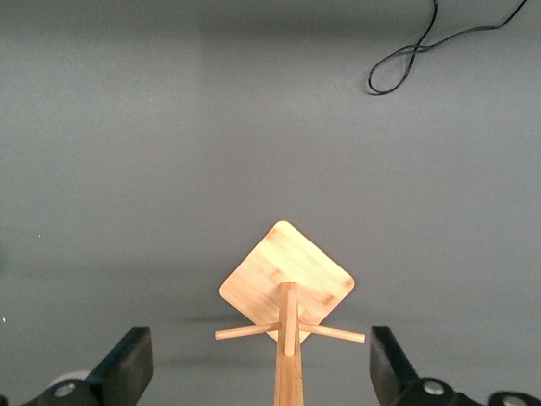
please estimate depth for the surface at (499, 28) 21.3 inches
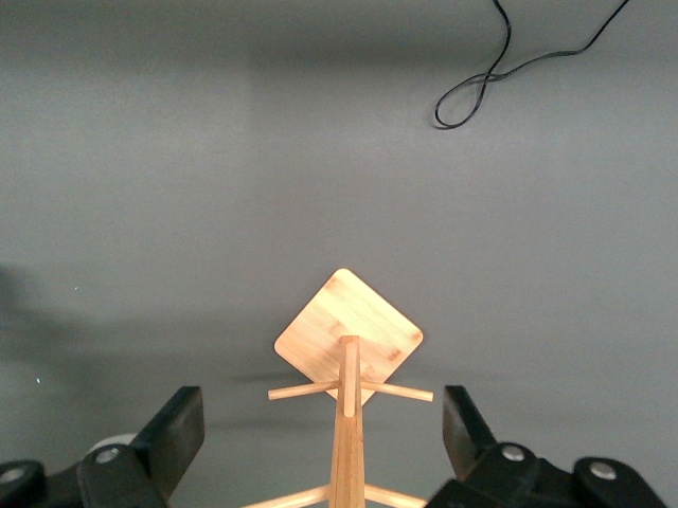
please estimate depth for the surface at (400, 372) 24.1 inches
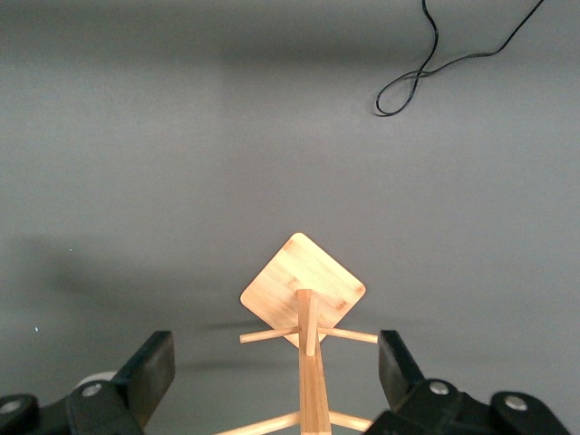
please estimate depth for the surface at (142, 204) 23.3 inches
